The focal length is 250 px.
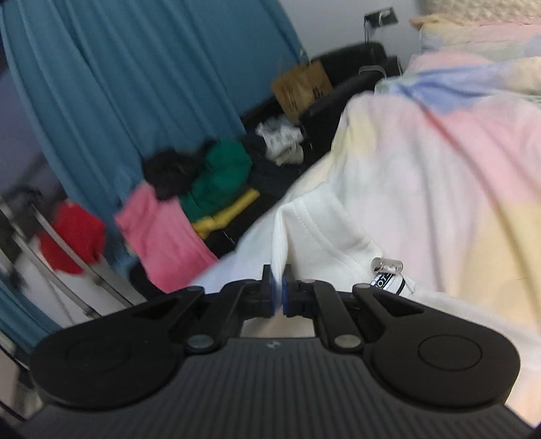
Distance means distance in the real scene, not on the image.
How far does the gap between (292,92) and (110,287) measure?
51.83 inches

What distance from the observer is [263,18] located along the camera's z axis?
127.2 cm

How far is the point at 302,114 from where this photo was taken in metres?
0.852

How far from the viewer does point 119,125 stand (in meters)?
1.069

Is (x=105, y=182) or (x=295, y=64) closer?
(x=105, y=182)

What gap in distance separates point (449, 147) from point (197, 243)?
30.66 inches

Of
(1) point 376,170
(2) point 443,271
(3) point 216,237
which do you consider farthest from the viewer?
(3) point 216,237

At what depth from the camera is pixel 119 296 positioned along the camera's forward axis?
0.970 m

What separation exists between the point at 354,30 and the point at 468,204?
137.8 centimetres

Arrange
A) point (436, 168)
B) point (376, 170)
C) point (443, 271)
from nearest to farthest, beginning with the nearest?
point (443, 271), point (436, 168), point (376, 170)

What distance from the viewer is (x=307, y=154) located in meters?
1.041

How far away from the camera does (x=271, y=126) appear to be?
1.327 meters

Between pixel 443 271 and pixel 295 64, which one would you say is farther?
pixel 295 64

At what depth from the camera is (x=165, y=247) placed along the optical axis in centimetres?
89.0

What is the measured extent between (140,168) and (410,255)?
1308mm

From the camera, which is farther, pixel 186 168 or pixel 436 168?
pixel 186 168

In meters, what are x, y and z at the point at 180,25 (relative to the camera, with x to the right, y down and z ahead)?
(-0.522, -1.036, 1.023)

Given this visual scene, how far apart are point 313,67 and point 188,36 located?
722 mm

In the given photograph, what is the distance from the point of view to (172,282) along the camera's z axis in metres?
0.800

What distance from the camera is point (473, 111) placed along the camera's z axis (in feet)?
1.111

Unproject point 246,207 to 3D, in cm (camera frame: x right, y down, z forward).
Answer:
(-10.2, -2.2, 89.1)

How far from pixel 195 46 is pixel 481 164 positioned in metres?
1.408

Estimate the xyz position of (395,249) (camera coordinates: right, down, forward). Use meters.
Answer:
(0.129, 0.038, 0.248)
